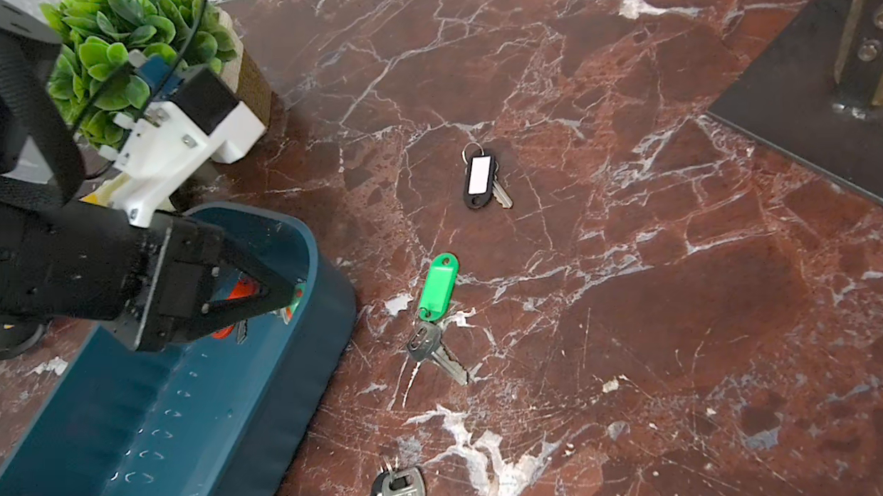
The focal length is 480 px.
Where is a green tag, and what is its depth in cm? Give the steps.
Location: (439, 287)
Edges: (429, 321), (448, 252)
Size in the image = sqrt((448 - 429)^2 + (321 - 252)^2) = 72 px
Physical size ≈ 4.9 cm
Depth = focal length * physical size / size in the image = 480 * 4.9 / 72 = 32.7 cm
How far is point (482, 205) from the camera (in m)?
0.353
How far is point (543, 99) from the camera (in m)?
0.384
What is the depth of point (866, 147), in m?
0.281
